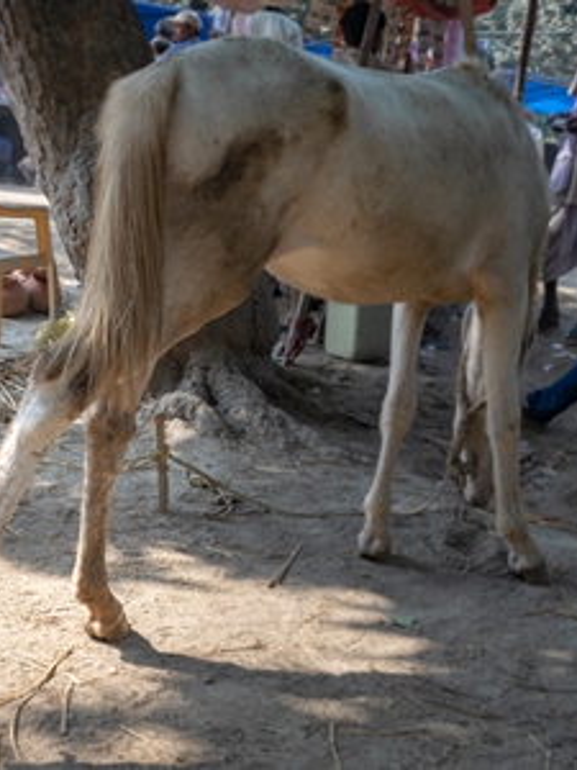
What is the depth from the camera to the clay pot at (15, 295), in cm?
818.8
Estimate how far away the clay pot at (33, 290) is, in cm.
838.3
